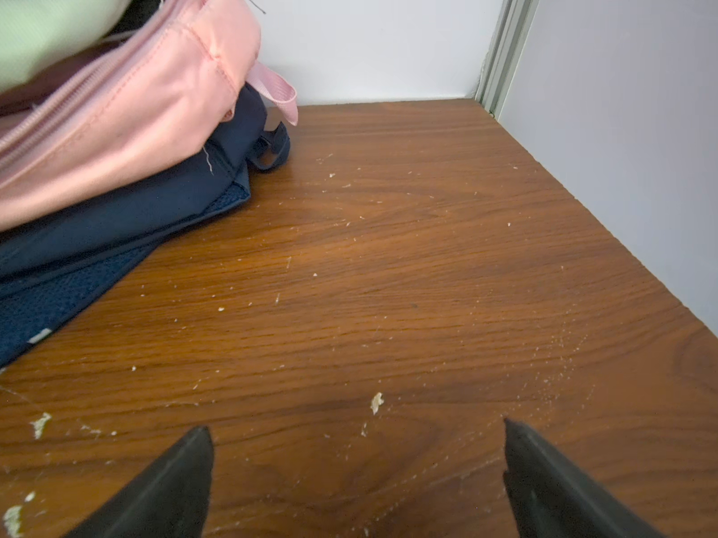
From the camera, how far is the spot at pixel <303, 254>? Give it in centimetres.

25.4

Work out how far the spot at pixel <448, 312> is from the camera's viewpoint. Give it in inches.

9.2

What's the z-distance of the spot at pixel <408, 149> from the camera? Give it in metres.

0.388

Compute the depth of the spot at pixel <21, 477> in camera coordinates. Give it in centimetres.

14.3

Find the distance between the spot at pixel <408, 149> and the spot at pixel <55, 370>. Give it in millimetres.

386

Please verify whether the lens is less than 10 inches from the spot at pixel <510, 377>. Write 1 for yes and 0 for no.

1

